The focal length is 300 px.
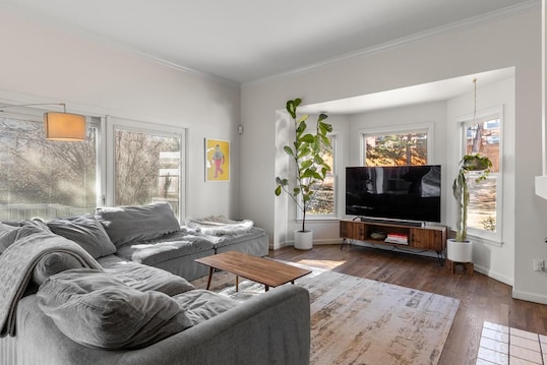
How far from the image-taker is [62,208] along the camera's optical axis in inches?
128

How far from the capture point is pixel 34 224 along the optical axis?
2.46 meters

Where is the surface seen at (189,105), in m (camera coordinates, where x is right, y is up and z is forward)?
(-1.26, 1.16, 4.41)

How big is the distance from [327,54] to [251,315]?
12.2 feet

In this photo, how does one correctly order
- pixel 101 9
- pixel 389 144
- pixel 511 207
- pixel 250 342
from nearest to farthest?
pixel 250 342
pixel 101 9
pixel 511 207
pixel 389 144

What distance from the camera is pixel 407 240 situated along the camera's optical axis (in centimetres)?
427

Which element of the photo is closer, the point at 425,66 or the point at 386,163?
the point at 425,66

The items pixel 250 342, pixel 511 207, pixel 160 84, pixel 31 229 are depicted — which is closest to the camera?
pixel 250 342

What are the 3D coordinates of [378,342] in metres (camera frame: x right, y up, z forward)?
(0.76, -1.15, 2.18)

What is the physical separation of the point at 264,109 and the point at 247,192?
1449 millimetres

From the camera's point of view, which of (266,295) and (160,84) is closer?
(266,295)

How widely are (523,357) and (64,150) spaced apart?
4432mm

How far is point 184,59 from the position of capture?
4059 mm

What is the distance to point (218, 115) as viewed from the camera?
15.9 feet

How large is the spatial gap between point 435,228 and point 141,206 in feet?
12.7

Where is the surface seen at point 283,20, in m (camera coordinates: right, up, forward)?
(0.10, 1.70, 3.09)

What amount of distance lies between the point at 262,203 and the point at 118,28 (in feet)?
10.1

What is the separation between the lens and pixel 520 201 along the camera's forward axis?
2.95 m

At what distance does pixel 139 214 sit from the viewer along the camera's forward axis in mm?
3439

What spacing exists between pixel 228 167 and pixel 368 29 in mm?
2917

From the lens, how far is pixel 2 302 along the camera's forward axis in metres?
1.36

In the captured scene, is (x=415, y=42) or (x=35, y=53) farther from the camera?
(x=415, y=42)

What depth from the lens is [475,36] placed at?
10.3 feet
